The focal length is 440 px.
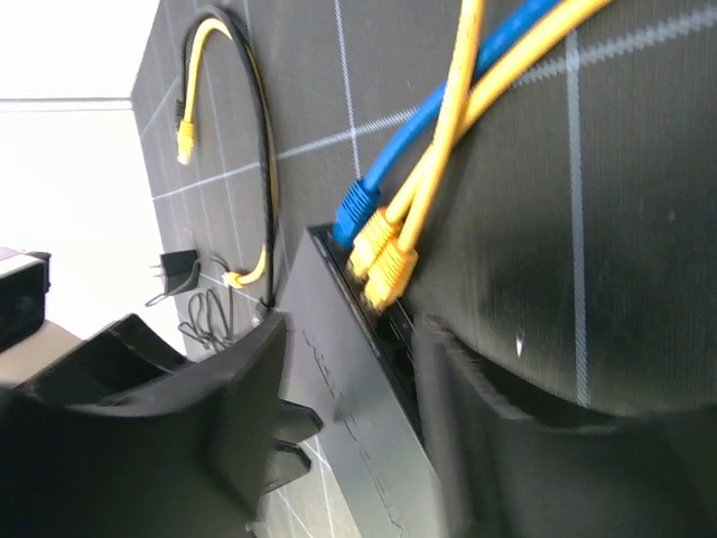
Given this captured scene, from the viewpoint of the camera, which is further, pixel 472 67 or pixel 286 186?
pixel 286 186

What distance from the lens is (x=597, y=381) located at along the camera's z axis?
0.119m

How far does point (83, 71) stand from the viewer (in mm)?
664

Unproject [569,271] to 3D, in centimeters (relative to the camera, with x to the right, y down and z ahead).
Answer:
(5.7, 0.1, 11.9)

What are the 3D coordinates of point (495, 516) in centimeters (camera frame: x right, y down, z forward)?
(2.1, 3.9, 6.9)

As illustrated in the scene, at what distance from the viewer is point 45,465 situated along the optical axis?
0.126ft

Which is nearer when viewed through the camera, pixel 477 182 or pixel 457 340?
pixel 457 340

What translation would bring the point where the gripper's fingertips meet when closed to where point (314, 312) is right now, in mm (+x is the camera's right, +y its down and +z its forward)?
(-19, 3, 59)

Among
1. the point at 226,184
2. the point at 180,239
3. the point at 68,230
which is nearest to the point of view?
the point at 226,184

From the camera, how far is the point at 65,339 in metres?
0.228

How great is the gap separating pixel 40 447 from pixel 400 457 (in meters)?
0.148

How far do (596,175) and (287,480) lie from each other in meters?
0.178

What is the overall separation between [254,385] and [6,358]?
17.7 centimetres

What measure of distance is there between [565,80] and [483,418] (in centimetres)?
8.8

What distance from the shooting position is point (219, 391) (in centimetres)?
7.8

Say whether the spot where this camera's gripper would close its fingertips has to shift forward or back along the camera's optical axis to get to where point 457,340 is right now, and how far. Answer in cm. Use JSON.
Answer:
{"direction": "back", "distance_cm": 3.4}

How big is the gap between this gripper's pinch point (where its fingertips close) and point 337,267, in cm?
4.2

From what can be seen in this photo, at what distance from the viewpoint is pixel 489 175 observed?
0.136 m

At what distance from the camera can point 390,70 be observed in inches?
6.47

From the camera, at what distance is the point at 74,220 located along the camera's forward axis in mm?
803

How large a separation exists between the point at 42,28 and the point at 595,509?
2.282 feet

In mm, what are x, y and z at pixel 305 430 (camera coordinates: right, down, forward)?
(-28, 82, 220)

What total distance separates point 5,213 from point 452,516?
0.928 metres

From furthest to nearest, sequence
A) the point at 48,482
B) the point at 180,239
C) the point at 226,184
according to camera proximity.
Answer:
1. the point at 180,239
2. the point at 226,184
3. the point at 48,482

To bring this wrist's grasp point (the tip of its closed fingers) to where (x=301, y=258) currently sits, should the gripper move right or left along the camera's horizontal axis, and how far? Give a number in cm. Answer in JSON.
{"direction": "left", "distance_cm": 2.5}

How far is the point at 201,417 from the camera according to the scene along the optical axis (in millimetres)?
65

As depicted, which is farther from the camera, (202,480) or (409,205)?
(409,205)
